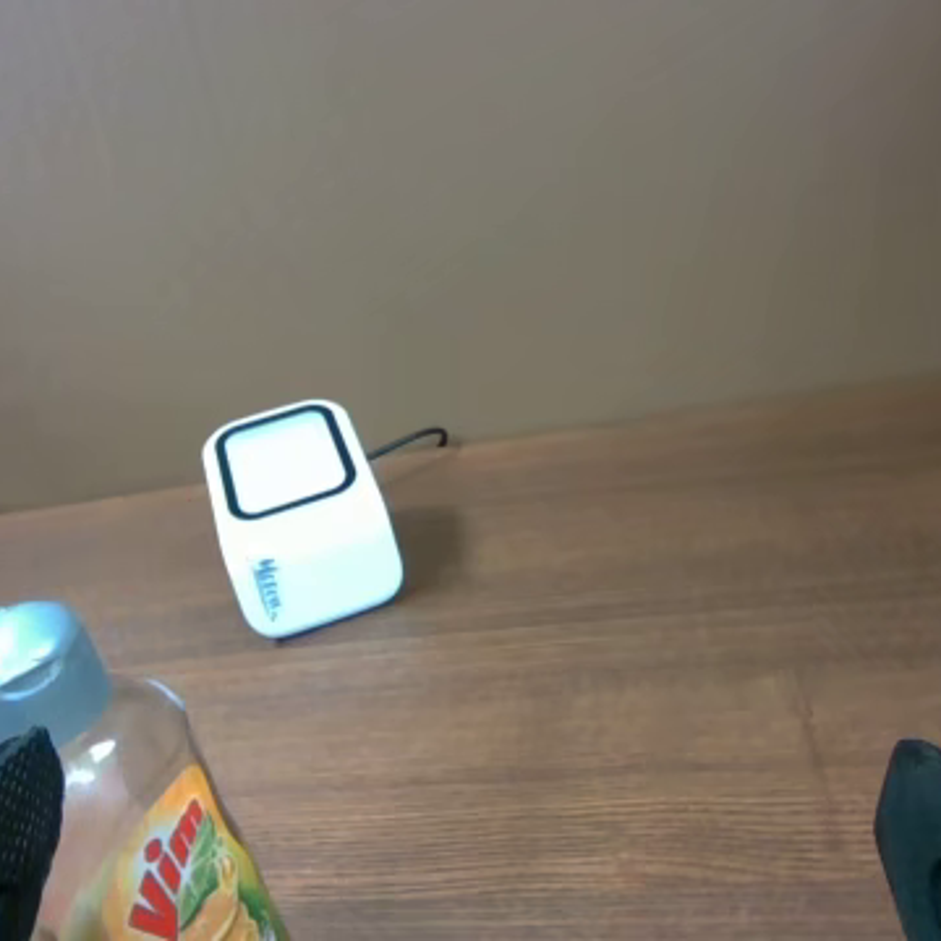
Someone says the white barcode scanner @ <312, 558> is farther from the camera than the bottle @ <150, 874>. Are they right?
yes
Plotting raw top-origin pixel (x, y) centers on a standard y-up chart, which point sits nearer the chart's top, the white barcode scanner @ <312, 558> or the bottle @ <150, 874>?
the bottle
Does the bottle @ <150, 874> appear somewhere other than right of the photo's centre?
yes
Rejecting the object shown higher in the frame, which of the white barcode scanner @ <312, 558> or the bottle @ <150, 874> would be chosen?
the bottle
